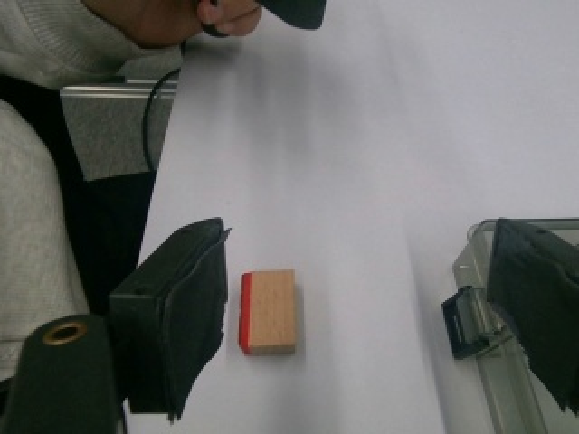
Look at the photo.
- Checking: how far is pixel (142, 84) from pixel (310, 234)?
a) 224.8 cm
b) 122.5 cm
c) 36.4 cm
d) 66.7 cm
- b)
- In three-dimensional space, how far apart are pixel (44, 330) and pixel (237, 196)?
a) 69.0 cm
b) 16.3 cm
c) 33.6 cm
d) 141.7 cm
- b)
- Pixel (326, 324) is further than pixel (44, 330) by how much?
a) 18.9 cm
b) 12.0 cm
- b)
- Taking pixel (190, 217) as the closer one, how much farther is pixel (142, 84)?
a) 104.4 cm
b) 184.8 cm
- a)
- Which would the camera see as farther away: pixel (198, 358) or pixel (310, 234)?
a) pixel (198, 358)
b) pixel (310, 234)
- b)
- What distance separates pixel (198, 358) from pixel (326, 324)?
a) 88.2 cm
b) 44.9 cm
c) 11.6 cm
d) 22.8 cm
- c)
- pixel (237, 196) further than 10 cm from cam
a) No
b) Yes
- b)
